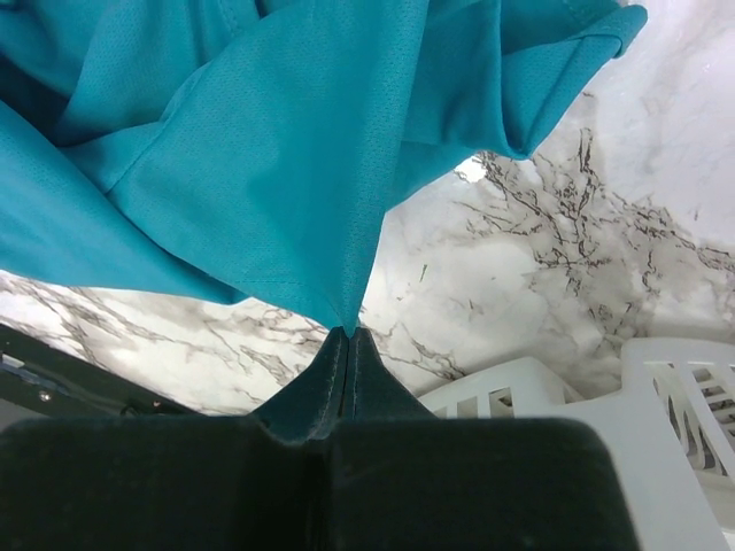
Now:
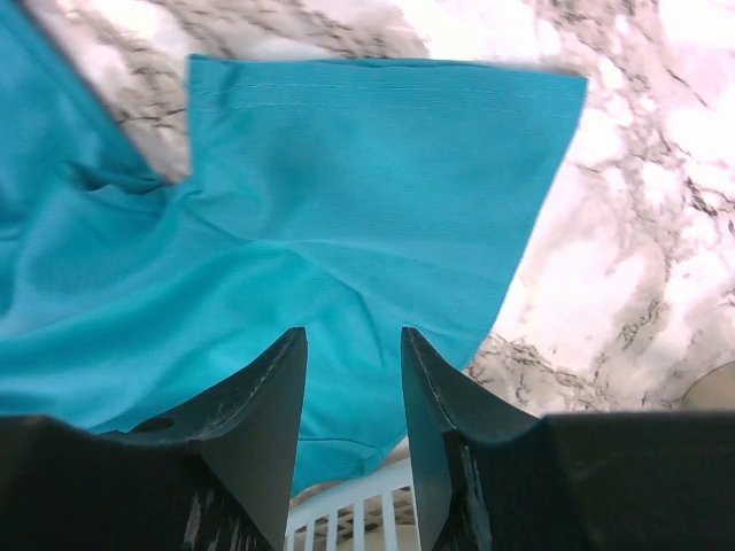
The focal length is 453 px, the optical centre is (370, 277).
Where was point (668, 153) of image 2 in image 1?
out of view
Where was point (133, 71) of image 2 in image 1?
out of view
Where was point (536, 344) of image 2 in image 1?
[670, 206]
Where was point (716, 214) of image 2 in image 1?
out of view
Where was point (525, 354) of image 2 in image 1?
[654, 221]
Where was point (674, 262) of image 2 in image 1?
out of view
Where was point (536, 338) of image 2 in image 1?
[669, 196]
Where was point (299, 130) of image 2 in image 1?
out of view
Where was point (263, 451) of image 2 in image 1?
on the gripper
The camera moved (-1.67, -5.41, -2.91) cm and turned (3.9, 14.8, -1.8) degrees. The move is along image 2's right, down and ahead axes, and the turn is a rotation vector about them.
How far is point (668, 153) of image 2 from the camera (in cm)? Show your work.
Same point in image 1: out of view, so can't triangulate
Estimated depth ≈ 19.3 cm
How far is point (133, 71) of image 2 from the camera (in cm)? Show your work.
Same point in image 1: out of view, so can't triangulate
Estimated depth ≈ 16.0 cm
